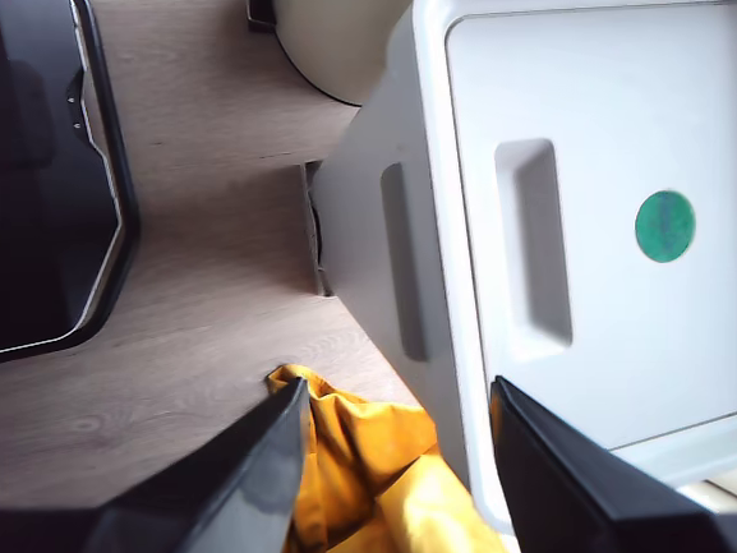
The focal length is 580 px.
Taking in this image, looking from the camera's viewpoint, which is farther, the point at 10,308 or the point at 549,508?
the point at 10,308

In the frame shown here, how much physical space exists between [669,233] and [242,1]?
2.519ft

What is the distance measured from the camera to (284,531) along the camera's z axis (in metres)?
0.110

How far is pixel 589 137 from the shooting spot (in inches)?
11.06

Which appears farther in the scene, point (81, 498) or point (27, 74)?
point (81, 498)

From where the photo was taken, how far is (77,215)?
0.734m

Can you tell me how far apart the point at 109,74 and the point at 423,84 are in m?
0.730

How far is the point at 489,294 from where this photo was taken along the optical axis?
10.76 inches

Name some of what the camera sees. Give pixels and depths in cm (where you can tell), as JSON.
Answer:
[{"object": "shut lid", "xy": [612, 119], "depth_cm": 28.3}, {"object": "bin", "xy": [368, 208]}]

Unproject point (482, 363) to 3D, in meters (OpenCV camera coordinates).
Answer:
(0.054, 0.042, 0.275)

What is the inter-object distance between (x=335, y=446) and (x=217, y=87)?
588mm

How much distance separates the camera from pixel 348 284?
62.5cm

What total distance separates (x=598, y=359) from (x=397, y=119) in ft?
0.518

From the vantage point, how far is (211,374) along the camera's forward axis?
2.983ft

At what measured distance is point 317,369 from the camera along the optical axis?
3.120ft

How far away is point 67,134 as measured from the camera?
723 mm

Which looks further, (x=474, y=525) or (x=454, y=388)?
(x=474, y=525)

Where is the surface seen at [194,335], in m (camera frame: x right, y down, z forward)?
(-0.264, 0.089, 0.896)
